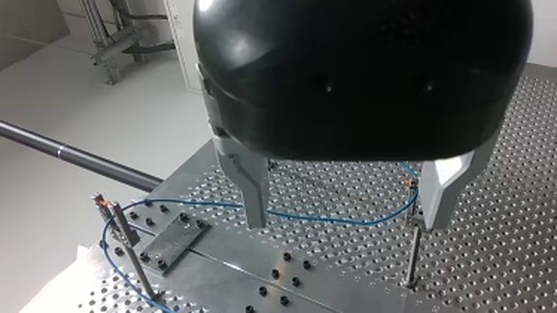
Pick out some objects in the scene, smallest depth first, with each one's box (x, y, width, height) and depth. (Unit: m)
1. metal post: [404, 225, 17, 64]; 0.562 m
2. metal post: [80, 0, 41, 85]; 2.228 m

